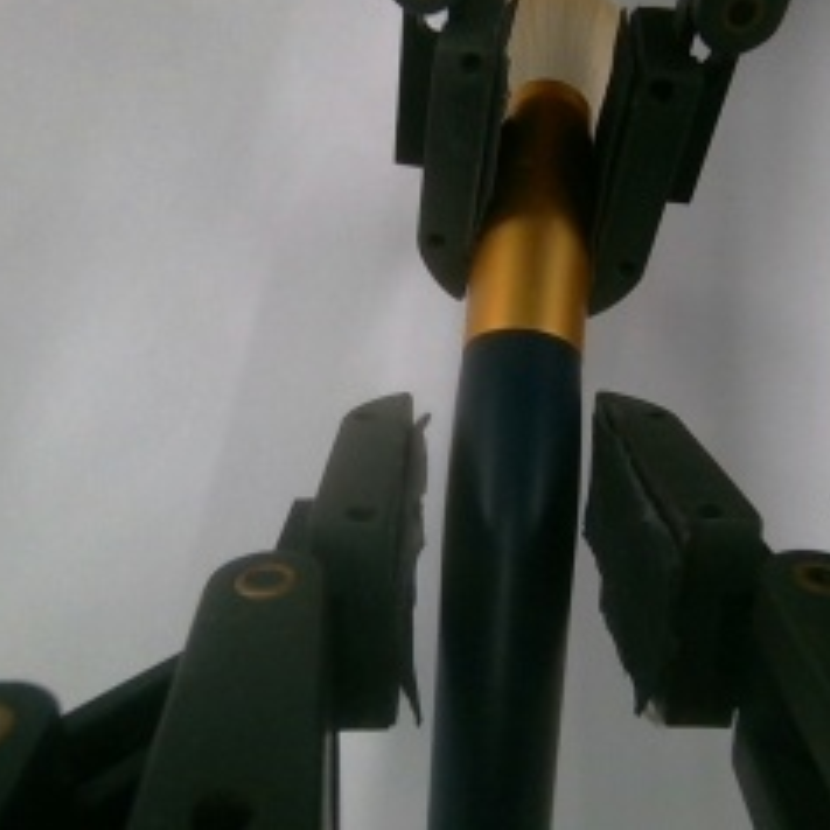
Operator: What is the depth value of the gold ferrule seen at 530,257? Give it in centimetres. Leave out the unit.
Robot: 9.3
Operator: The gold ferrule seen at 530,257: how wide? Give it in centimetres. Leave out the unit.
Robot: 1.2
